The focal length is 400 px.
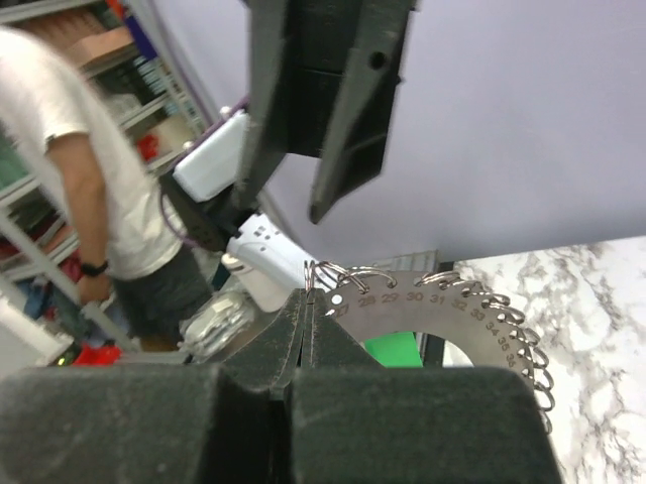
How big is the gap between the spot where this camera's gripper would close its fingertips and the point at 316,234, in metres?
0.735

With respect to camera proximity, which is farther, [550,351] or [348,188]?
[550,351]

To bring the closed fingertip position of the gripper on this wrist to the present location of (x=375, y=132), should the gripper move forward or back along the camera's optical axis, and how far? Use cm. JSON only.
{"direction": "forward", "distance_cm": 6.5}

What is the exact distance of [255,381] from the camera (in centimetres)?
6.7

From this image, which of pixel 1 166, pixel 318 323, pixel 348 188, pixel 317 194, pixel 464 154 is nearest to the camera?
pixel 318 323

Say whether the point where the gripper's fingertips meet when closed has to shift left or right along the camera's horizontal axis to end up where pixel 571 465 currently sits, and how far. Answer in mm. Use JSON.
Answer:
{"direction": "right", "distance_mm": 272}

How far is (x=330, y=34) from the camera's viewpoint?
20.7cm

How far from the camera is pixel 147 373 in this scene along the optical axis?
0.113 ft

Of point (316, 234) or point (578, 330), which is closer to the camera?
point (578, 330)

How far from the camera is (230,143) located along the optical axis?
41.3 cm

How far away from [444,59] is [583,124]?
0.225 meters

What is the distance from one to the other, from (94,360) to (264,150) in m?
0.976

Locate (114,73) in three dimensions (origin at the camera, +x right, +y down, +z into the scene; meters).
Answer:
(-1.292, -1.048, 2.400)

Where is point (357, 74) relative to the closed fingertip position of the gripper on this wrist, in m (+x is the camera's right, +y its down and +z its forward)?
(0.021, -0.099, 0.035)

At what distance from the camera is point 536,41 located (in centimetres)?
53.0

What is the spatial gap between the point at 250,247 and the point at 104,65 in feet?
7.231

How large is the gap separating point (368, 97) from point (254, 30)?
0.222ft

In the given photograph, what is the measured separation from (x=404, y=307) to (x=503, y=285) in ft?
1.861

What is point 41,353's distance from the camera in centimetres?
92.2

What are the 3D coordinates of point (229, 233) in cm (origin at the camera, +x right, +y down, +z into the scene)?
(-12.7, -1.4, 52.3)

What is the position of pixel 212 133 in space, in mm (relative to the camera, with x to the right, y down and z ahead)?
(-123, -120, 428)

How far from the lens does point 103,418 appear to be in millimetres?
31

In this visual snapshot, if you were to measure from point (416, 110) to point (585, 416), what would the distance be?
48.4 centimetres

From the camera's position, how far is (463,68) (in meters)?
0.581

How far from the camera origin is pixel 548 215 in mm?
683

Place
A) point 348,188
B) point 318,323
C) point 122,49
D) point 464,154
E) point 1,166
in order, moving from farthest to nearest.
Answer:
1. point 122,49
2. point 1,166
3. point 464,154
4. point 348,188
5. point 318,323

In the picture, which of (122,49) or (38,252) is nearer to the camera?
(38,252)
